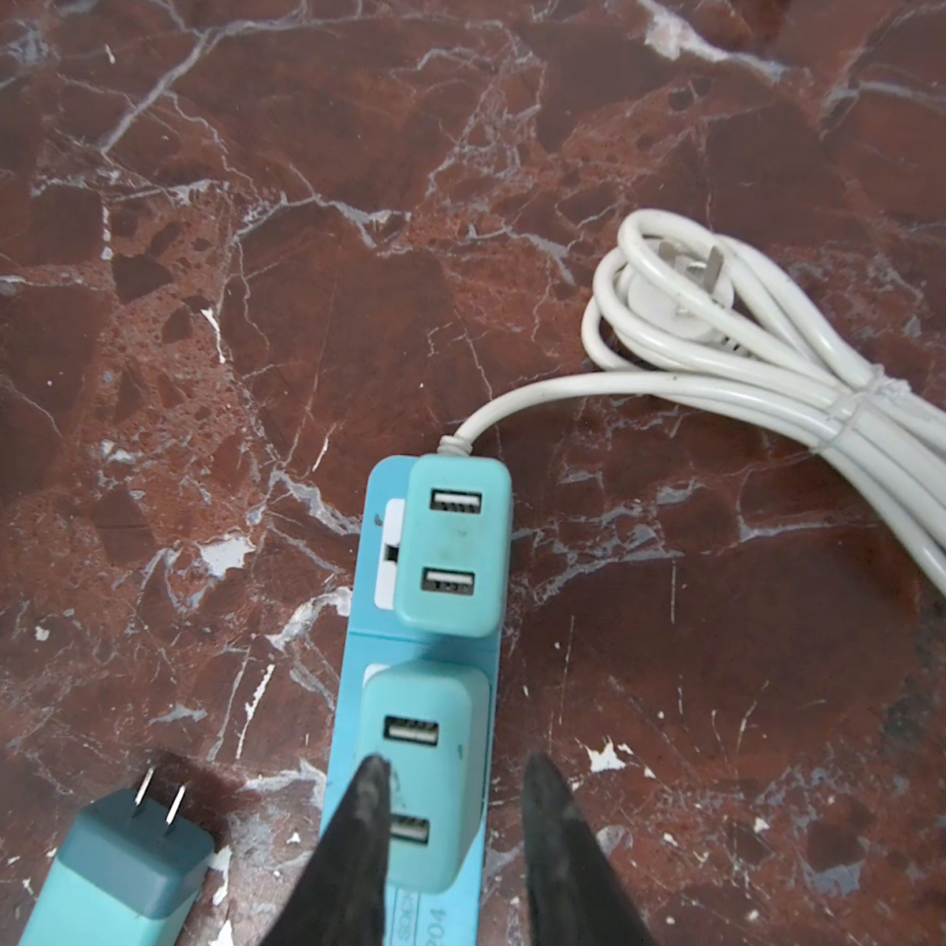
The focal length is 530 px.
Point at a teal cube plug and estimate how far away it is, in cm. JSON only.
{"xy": [456, 534], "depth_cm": 12.8}
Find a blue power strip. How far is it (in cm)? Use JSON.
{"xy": [377, 652], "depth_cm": 17.0}
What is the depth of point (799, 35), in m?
0.243
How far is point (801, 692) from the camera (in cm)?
18.3
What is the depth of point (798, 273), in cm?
21.7
